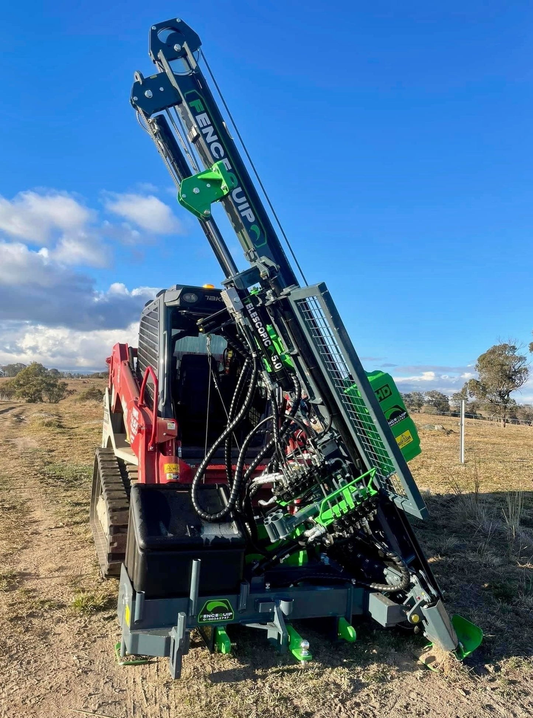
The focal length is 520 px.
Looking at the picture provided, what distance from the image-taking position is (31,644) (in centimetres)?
367

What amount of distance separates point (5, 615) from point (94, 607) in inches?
26.1

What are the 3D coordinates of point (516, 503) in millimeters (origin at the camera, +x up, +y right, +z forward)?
(-2060, 3557, 7371)

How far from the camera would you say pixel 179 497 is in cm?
344

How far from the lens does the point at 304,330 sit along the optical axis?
369 cm

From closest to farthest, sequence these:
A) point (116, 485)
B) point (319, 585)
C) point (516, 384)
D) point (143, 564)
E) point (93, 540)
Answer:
point (143, 564) → point (319, 585) → point (116, 485) → point (93, 540) → point (516, 384)

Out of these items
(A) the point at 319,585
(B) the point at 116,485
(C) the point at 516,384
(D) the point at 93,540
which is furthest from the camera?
(C) the point at 516,384

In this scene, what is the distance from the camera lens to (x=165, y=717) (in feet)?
9.61

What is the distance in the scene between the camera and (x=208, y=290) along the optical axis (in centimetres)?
471

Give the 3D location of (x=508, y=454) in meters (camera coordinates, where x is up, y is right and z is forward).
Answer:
(-2.51, 6.33, 13.55)

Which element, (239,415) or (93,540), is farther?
(93,540)

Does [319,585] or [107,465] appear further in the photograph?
[107,465]

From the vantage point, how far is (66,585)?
4688 mm

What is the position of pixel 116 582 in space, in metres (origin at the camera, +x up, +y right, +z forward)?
(-2.07, -1.38, 4.77)

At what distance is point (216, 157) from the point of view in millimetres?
4133

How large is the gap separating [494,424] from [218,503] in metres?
27.1

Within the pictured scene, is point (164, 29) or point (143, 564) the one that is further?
point (164, 29)

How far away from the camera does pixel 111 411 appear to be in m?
6.16

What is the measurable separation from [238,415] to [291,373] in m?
0.52

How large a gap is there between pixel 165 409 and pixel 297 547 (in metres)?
1.54

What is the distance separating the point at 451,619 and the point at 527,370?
2893cm

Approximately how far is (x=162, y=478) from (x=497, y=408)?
30.2m

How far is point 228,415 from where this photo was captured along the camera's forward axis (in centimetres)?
418
